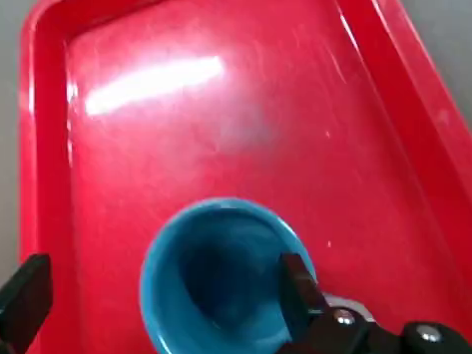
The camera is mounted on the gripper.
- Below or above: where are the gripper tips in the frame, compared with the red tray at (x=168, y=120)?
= Below
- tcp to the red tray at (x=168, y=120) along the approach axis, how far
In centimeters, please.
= 13
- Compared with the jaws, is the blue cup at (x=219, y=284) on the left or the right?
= right
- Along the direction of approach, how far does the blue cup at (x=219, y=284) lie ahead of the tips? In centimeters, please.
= 6
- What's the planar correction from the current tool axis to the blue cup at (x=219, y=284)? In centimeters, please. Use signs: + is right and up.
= [2, -5]
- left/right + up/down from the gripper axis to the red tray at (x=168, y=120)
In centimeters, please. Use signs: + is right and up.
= [-1, 4]
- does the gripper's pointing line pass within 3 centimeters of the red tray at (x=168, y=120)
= No
